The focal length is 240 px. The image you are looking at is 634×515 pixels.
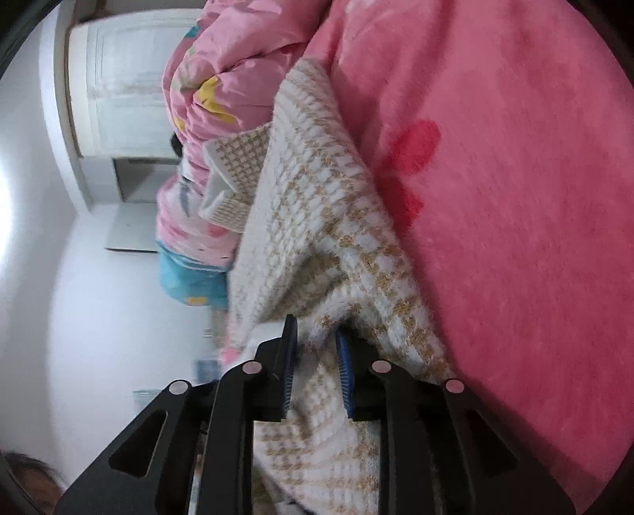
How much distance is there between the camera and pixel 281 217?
6.03 inches

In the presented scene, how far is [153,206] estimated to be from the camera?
2.60 metres

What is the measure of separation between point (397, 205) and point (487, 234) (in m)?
0.05

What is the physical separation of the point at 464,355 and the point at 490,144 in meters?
0.07

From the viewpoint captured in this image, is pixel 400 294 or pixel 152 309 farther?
pixel 152 309

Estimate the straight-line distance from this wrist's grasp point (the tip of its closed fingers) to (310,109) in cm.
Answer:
13.9

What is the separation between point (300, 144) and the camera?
0.14m

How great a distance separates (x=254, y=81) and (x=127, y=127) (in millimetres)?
2361

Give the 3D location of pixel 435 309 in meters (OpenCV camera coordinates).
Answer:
(0.046, 0.018, 0.084)

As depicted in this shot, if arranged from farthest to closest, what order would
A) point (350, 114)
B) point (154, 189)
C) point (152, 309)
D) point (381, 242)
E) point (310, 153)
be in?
point (154, 189)
point (152, 309)
point (350, 114)
point (310, 153)
point (381, 242)

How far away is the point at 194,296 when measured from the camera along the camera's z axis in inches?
36.77

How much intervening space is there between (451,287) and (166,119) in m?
2.53

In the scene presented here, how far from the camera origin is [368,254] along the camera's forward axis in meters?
0.10

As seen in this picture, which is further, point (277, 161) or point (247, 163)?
point (247, 163)

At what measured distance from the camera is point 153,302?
2112mm

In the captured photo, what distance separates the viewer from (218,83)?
1.076ft

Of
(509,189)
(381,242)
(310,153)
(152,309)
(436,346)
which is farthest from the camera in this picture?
(152,309)

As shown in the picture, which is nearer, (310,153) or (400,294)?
(400,294)

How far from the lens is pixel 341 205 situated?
11.1 cm

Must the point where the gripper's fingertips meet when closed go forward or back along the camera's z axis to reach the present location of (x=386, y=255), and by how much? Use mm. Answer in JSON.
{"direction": "back", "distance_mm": 31}

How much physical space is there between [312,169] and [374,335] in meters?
0.09

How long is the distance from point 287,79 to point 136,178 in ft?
11.92

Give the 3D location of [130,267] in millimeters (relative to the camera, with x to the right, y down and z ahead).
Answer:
(-2022, 63, 2154)

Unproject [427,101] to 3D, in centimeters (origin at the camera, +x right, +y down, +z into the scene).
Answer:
(5.4, -7.7, 9.0)

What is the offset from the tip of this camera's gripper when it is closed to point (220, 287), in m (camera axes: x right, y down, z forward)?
(-0.401, 0.069, 0.861)

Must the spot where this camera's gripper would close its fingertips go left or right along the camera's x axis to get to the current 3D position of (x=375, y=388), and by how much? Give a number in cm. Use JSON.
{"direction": "right", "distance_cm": 2.0}

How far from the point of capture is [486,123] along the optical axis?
61 mm
